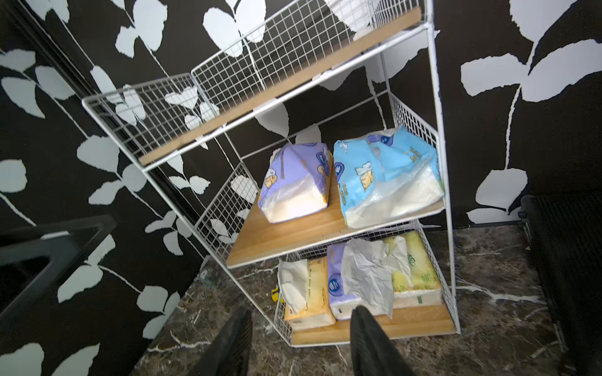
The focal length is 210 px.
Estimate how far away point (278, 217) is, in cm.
30.9
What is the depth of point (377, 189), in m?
0.207
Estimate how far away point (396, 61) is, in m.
0.351
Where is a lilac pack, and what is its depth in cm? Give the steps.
Location: (295, 185)
Edge pixels: (290, 219), (300, 144)
Size in pixels = √((300 − 290)² + (219 − 144)²) = 76 px
Physical size ≈ 10.8 cm
Depth = focal length × physical size / size in pixels = 210 × 10.8 / 76 = 29.8 cm
